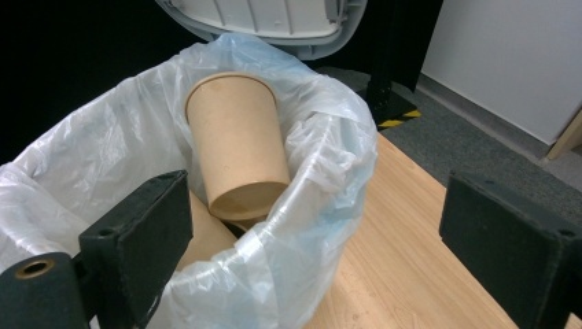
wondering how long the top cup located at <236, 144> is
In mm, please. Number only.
96
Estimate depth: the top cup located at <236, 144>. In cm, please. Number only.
17.8
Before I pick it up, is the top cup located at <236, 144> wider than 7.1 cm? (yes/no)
No.
